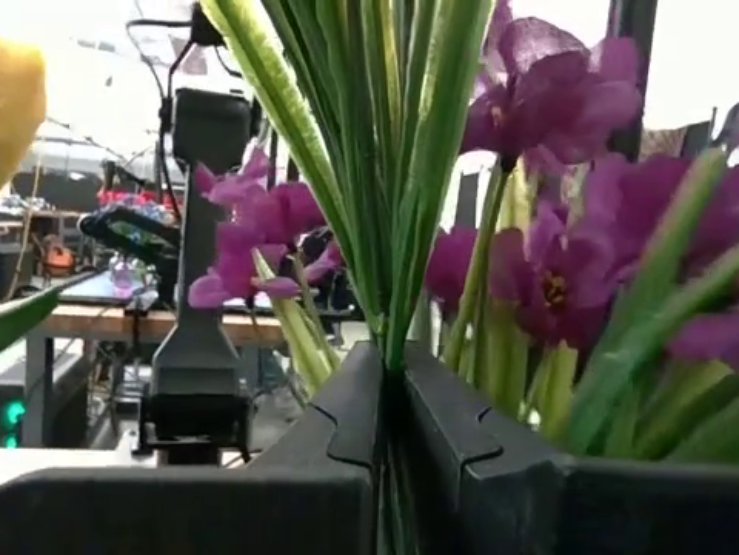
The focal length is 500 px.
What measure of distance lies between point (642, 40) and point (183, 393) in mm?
491

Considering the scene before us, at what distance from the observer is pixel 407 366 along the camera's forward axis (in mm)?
91

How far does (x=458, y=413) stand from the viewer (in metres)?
0.072

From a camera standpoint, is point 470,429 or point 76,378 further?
point 76,378

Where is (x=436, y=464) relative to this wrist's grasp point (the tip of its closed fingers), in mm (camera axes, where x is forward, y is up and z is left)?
(-40, -6, -5)

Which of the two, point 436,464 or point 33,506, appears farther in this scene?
point 436,464

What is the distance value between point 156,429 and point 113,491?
396 mm

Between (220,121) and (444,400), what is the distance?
42.9cm

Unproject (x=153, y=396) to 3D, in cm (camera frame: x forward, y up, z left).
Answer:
(37.1, -9.1, 16.6)

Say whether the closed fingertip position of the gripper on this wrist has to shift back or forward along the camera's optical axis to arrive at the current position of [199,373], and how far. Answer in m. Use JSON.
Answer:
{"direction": "forward", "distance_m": 0.277}

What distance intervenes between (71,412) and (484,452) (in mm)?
2081

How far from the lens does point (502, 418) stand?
0.235ft

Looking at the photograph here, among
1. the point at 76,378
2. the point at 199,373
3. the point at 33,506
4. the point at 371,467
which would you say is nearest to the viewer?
the point at 33,506

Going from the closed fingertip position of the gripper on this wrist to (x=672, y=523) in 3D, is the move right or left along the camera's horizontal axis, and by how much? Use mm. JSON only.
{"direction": "right", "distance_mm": 18}

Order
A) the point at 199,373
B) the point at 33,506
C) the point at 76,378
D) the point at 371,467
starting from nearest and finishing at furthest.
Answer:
the point at 33,506 → the point at 371,467 → the point at 199,373 → the point at 76,378

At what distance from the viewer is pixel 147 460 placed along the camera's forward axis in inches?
19.01

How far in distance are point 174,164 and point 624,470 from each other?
1.493ft

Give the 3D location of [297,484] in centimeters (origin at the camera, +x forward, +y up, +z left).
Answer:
(3.5, -1.5, 0.5)

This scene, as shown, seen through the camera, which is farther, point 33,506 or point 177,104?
point 177,104

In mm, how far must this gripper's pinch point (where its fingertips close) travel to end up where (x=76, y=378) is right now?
2037

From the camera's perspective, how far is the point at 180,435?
1.289 feet

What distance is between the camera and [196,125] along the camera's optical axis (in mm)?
437

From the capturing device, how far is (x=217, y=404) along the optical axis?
39.0 cm

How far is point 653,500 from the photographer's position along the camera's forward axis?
3.6 cm

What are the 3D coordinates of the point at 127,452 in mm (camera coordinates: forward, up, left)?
(492, -178, 248)

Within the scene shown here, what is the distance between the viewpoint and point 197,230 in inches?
16.57
